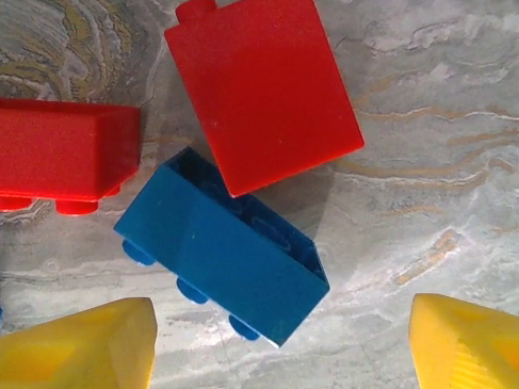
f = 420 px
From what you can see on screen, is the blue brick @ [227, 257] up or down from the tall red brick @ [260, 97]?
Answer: down
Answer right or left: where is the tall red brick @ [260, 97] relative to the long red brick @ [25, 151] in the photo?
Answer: right
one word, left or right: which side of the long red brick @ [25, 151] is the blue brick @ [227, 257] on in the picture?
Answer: right
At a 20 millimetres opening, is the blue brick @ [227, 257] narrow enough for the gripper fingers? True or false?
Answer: false
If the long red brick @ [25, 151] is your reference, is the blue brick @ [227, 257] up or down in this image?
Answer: down
